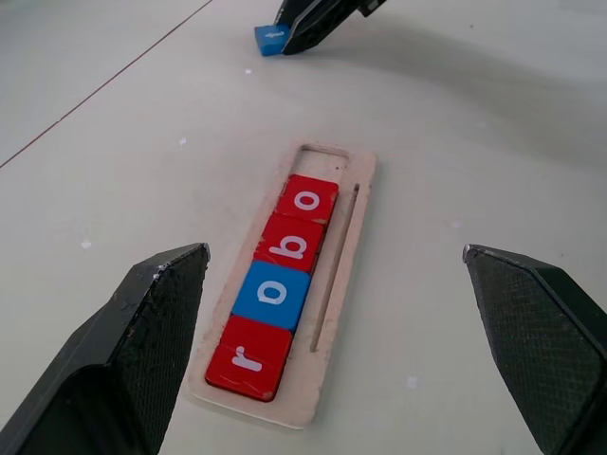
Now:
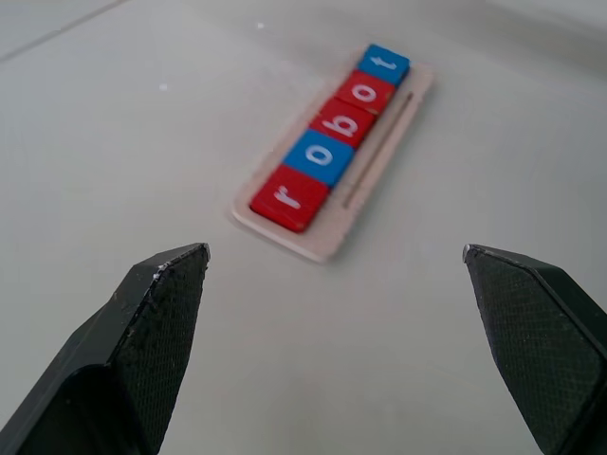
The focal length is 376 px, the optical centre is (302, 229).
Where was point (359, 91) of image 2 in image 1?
[301, 199]
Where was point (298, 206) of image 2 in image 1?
[260, 367]
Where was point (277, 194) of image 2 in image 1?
[234, 359]
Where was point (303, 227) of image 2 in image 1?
[272, 395]
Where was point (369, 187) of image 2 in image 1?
[335, 316]
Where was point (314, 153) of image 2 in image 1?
[266, 291]
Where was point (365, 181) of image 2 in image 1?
[330, 310]
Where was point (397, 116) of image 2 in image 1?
[348, 216]
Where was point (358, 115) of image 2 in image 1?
[306, 229]
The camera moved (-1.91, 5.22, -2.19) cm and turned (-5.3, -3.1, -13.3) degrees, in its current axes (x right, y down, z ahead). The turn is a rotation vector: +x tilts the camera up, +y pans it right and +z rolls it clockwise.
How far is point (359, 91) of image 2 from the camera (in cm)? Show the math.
In image 1: (301, 199)
Lens distortion: small
Without the rotation = (301, 199) rotated by (5.3, 3.1, 13.3) degrees = (332, 167)
Disparity in y = 167 - 91 = 76 px
Pixels from centre = 167 - 229 = -62 px
Depth = (focal length × move down - pixels from centre × move ahead) / disparity = (376 × 5.22 - (-62) × (-2.19)) / 76 = (1962.72 - 135.78) / 76 = 1826.94 / 76 = 24.0 cm
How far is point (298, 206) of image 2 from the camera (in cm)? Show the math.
In image 1: (260, 367)
Lens distortion: small
Without the rotation = (260, 367) rotated by (5.3, 3.1, 13.3) degrees = (256, 318)
Disparity in y = 318 - 206 = 112 px
Pixels from centre = 318 - 229 = 89 px
Depth = (focal length × move down - pixels from centre × move ahead) / disparity = (376 × 5.22 - 89 × (-2.19)) / 112 = (1962.72 - (-194.91)) / 112 = 2157.63 / 112 = 19.3 cm
